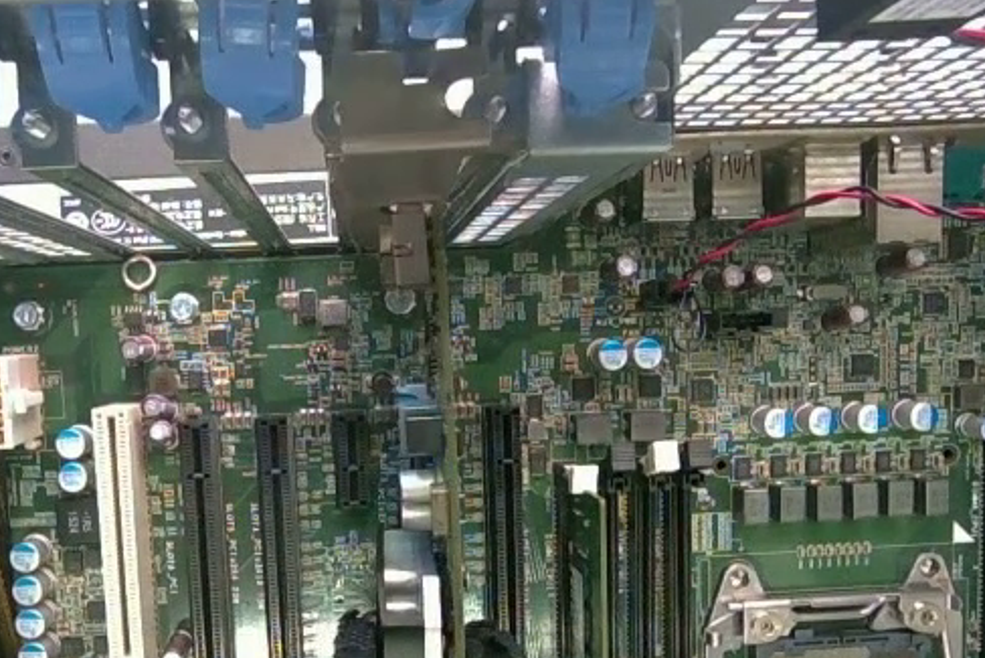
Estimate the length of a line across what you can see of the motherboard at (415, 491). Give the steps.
True size ≈ 27.5 cm
Edges: (8, 469), (984, 522)
Apparent size = sqrt((984 - 8)^2 + (522 - 469)^2) = 977 px
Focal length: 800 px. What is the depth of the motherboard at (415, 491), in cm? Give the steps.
Distance = focal length * true size / apparent size = 800 * 27.5 / 977 = 22.5 cm
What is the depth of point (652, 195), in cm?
20.2
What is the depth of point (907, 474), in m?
0.223
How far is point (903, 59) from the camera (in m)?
0.137
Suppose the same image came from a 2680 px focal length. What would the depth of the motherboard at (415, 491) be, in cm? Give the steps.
Distance = focal length * true size / apparent size = 2680 * 27.5 / 977 = 75.4 cm
